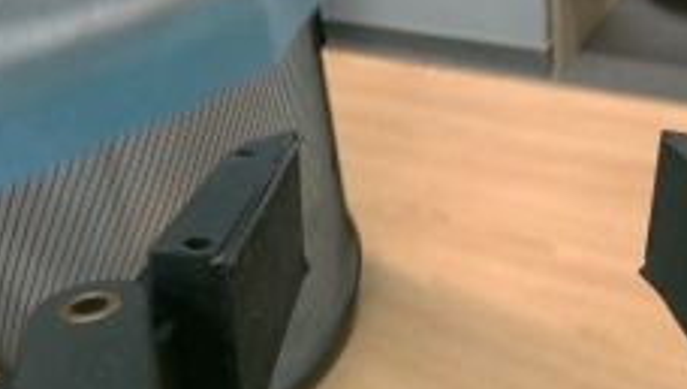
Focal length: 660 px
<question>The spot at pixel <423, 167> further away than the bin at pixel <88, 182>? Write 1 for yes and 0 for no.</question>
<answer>1</answer>
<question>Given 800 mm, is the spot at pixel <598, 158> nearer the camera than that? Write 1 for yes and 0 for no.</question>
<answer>1</answer>
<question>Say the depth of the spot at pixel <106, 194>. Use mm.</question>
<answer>243 mm.</answer>
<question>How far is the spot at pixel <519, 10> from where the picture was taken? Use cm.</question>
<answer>164.3 cm.</answer>
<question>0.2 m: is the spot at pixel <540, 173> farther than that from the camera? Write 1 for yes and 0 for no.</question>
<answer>1</answer>
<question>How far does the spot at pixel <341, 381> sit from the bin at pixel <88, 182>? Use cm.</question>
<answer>17.4 cm.</answer>
